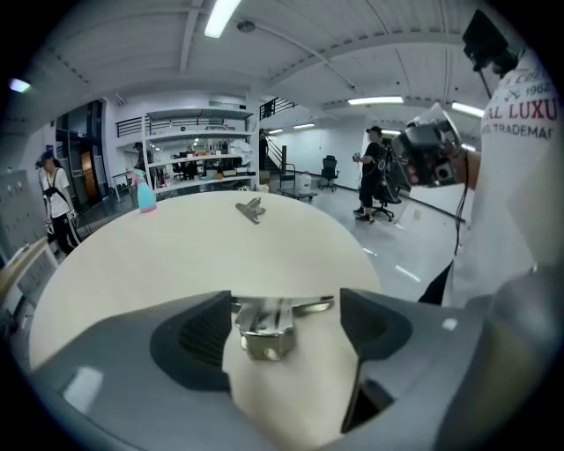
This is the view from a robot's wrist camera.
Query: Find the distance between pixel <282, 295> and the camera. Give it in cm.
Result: 19.1 cm or so.
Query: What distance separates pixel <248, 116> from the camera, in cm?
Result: Its depth is about 219.3 cm.
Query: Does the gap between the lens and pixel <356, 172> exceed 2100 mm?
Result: Yes.
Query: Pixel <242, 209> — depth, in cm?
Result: 45.1 cm.
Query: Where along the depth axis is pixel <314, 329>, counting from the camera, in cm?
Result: Estimated at 14.4 cm.
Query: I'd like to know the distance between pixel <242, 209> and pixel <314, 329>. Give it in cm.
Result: It comes to 40.5 cm.
